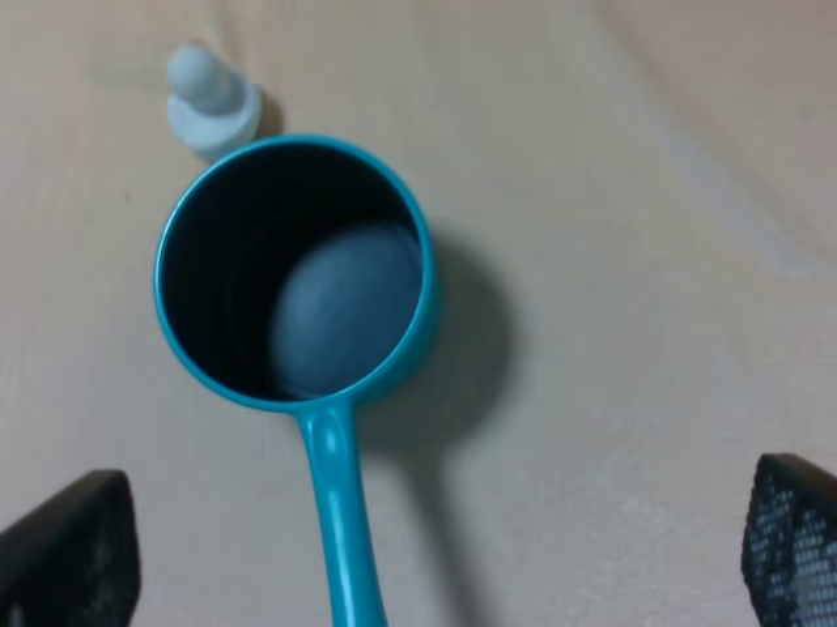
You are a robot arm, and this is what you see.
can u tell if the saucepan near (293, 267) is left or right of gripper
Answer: Left.
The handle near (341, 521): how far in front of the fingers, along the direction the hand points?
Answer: 12.4 centimeters.
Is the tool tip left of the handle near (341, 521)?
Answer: No.
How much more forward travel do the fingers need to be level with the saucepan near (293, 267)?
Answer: 25.1 centimeters.
